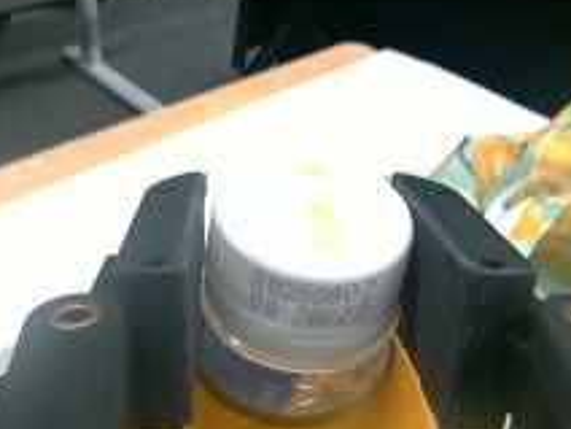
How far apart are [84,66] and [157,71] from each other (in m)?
0.235

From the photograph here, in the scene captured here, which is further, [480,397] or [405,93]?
[405,93]

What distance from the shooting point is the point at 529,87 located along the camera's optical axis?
48.35 inches

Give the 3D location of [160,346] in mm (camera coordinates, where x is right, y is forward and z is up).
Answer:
(-17, 78, -18)

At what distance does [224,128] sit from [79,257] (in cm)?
18.9

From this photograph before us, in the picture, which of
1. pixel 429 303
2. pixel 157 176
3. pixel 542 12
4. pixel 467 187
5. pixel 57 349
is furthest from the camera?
pixel 542 12

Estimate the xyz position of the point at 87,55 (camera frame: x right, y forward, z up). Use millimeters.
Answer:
(-637, 1871, 509)

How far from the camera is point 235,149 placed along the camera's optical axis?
1.570 feet

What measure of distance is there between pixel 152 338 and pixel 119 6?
2529 mm

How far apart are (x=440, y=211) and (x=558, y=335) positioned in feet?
0.100

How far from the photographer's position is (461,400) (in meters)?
0.082

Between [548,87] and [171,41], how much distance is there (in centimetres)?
140.3

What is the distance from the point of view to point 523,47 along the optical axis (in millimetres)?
1218

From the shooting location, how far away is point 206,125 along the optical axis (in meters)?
0.504

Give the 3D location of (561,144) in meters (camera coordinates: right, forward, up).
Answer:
(0.151, 0.328, 0.038)

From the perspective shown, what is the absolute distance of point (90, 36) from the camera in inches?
72.09

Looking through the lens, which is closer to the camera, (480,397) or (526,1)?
(480,397)

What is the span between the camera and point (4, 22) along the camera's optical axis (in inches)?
82.84

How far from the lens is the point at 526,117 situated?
580 millimetres

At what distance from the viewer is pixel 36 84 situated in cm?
184.1

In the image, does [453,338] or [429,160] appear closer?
[453,338]

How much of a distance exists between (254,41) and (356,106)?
112.8cm

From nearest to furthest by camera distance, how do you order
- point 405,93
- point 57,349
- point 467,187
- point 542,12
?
point 57,349, point 467,187, point 405,93, point 542,12
